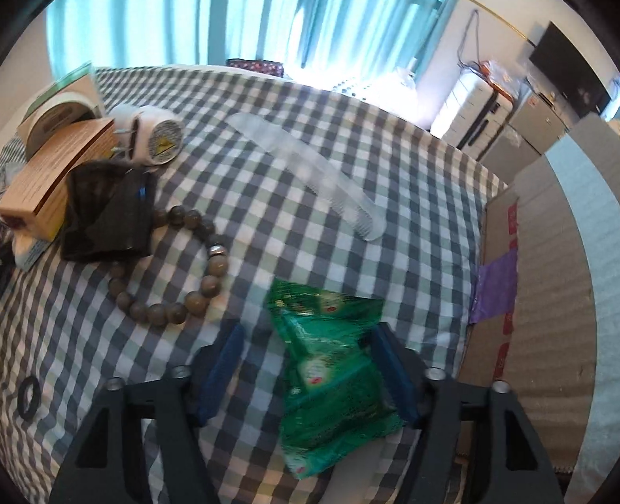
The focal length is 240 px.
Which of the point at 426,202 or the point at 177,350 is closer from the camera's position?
the point at 177,350

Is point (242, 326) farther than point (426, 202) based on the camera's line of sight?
No

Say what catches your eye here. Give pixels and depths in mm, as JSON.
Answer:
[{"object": "green packet", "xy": [331, 371], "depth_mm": 94}]

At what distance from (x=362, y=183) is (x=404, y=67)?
170.9cm

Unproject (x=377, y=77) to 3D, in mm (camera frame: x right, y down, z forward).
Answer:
(477, -1240, 1367)

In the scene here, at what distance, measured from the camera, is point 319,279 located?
0.133 metres

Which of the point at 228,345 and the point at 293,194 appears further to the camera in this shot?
the point at 293,194

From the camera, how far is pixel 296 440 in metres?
0.080

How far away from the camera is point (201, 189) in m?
0.149

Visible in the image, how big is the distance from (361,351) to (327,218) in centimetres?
8.2

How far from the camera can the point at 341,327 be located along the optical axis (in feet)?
0.357

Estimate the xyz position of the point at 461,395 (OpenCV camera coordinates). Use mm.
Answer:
(52, 48, 60)

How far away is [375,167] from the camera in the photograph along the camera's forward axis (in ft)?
0.578

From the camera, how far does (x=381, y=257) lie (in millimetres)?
143

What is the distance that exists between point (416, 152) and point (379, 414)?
20.6 centimetres

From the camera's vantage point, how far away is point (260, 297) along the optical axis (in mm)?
124

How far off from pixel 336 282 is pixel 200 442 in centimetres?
11.3

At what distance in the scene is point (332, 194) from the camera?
15.9 cm
